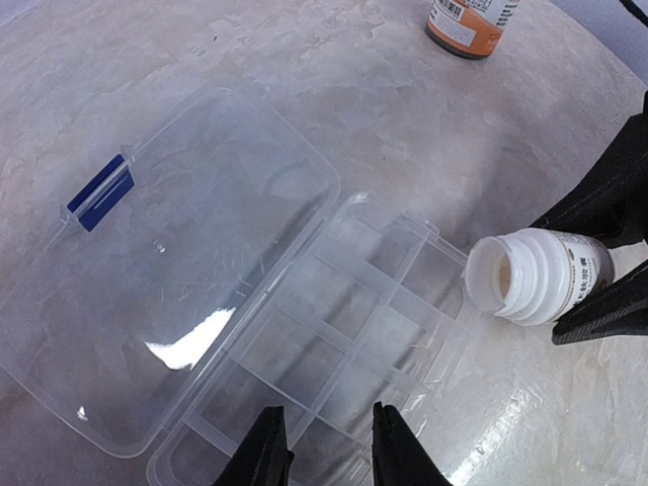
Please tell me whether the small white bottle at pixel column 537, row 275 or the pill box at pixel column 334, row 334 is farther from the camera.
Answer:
the pill box
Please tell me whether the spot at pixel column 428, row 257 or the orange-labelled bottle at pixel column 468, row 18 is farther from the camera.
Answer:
the orange-labelled bottle at pixel column 468, row 18
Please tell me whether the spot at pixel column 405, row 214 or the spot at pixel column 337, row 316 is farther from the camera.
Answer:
the spot at pixel column 405, row 214
